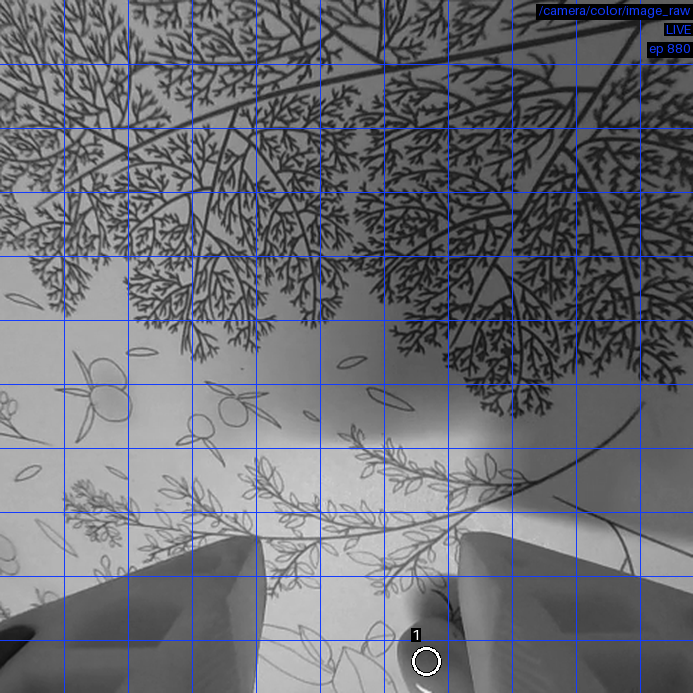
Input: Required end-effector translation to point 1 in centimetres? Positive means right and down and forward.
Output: (+1.2, +2.8, +0.1)
